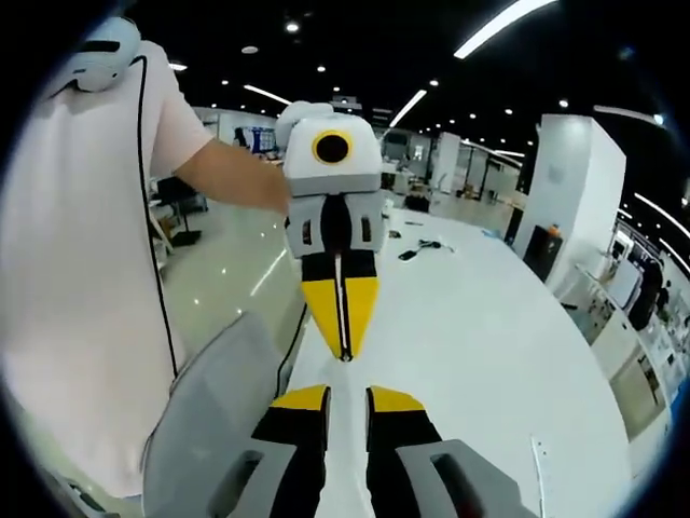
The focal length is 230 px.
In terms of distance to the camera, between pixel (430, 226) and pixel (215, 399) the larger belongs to pixel (430, 226).
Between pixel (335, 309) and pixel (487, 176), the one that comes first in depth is pixel (335, 309).
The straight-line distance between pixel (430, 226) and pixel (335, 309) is 143 centimeters.
